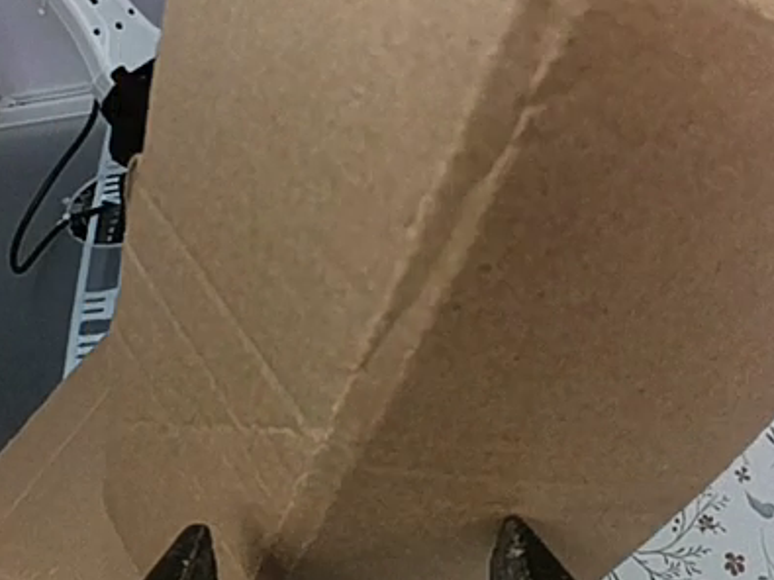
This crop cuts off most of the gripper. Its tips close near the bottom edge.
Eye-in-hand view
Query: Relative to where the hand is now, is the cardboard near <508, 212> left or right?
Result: Right
